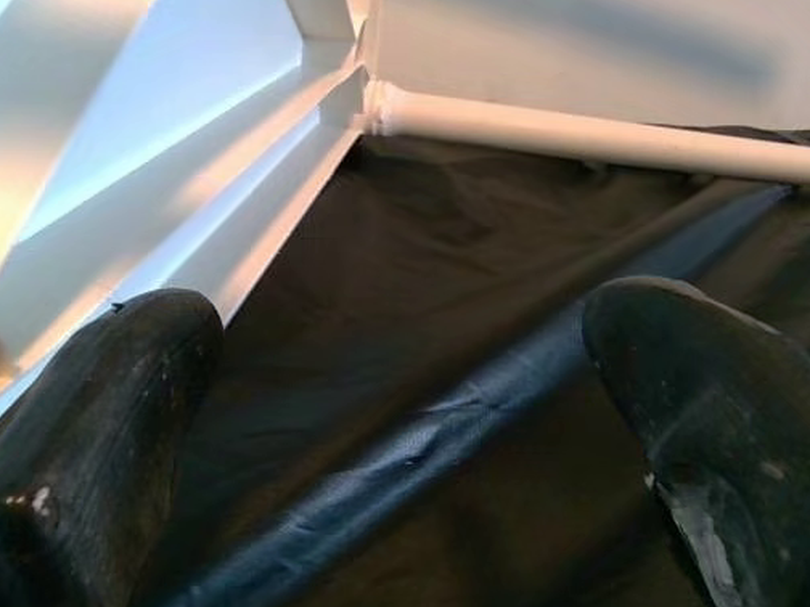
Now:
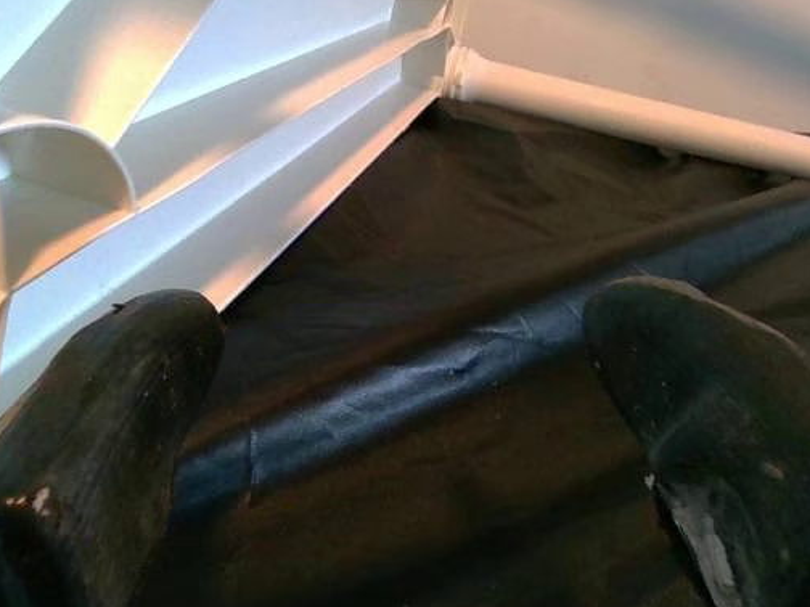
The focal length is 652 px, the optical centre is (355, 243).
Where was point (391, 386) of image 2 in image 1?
[345, 493]
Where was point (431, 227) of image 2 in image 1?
[369, 286]
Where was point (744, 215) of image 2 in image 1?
[678, 225]
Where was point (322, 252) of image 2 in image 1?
[255, 337]
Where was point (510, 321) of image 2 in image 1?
[462, 392]
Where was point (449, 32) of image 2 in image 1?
[363, 70]
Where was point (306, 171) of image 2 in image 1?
[230, 241]
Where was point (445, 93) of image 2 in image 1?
[368, 130]
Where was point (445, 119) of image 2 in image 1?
[370, 158]
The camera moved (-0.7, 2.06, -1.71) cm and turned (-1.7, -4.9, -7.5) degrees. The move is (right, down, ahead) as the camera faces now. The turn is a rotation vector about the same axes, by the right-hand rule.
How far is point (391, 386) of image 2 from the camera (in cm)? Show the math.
Same point in image 1: (345, 493)
Lens distortion: small
Corrected for the turn = (345, 493) rotated by (1.7, 4.9, 7.5) degrees = (369, 471)
Parallax in y = 471 - 386 = 85 px
Pixels from centre = 471 - 243 = 228 px
Depth = (focal length · move down - pixels from centre · move ahead) / parallax = (652 · 2.06 - 228 · (-1.71)) / 85 = (1343.12 - (-389.88)) / 85 = 1733 / 85 = 20.4 cm
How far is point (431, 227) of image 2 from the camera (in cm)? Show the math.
Same point in image 1: (369, 286)
Lens distortion: small
Corrected for the turn = (369, 286) rotated by (1.7, 4.9, 7.5) degrees = (420, 272)
Parallax in y = 272 - 227 = 45 px
Pixels from centre = 272 - 243 = 29 px
Depth = (focal length · move down - pixels from centre · move ahead) / parallax = (652 · 2.06 - 29 · (-1.71)) / 45 = (1343.12 - (-49.59)) / 45 = 1392.71 / 45 = 30.9 cm
